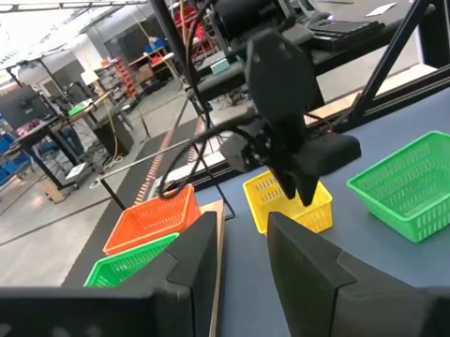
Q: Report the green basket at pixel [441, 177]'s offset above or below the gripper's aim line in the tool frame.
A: 0.099 m down
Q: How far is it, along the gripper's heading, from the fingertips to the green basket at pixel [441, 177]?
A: 0.306 m
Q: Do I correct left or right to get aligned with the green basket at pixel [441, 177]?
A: Right
